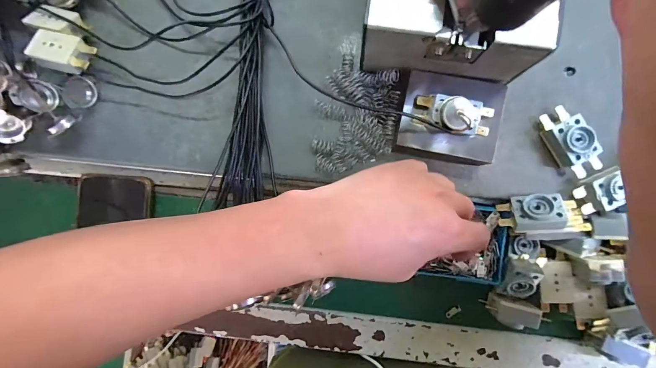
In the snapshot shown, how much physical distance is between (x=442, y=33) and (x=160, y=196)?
30.3 centimetres

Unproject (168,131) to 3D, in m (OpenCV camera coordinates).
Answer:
(-0.152, -0.050, 0.297)

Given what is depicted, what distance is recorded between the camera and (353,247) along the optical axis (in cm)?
18.3

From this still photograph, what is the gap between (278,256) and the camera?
0.170m

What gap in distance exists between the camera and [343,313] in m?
0.319

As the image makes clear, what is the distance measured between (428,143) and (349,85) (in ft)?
0.287

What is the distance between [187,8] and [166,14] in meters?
0.027

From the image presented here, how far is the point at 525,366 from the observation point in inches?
12.06

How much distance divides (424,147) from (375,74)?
7.9 centimetres

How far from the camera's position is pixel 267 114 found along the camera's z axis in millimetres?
287

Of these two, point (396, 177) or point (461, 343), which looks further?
point (461, 343)

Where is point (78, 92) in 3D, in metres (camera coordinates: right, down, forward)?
(-0.234, -0.086, 0.294)

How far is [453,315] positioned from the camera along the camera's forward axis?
0.312 meters

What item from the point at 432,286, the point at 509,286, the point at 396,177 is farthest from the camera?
the point at 432,286

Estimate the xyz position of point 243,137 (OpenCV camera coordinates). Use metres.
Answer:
(-0.076, -0.041, 0.280)

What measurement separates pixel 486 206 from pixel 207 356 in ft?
2.204

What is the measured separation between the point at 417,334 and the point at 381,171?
0.629 ft

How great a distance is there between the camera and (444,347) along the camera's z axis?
0.310 m

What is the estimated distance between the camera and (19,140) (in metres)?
0.288

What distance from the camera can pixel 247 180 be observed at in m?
0.281

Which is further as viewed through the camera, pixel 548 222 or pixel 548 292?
pixel 548 292

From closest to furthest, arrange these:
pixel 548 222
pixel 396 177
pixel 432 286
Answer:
pixel 396 177
pixel 548 222
pixel 432 286
